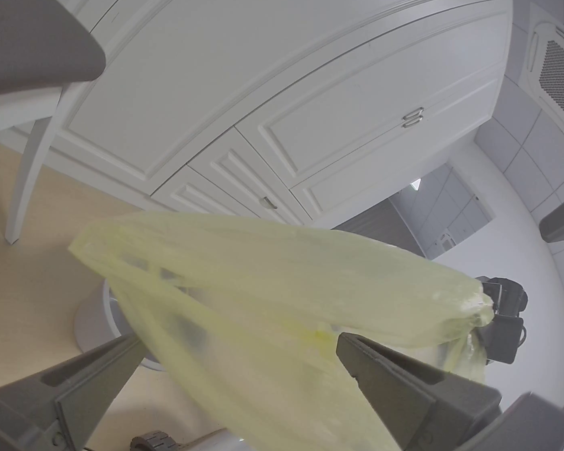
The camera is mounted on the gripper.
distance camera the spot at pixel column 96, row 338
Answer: Somewhere near 22.2 centimetres.
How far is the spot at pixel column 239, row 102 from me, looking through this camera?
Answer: About 48.0 centimetres from the camera.
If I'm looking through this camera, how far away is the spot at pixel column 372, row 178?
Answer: It's 103.2 centimetres away.
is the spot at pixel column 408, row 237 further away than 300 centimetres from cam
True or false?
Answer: true
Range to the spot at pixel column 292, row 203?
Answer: The depth is 96.2 centimetres.
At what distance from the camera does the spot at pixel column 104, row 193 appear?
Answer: Estimated at 51.3 centimetres.
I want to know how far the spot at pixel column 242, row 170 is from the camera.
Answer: Approximately 67.5 centimetres.
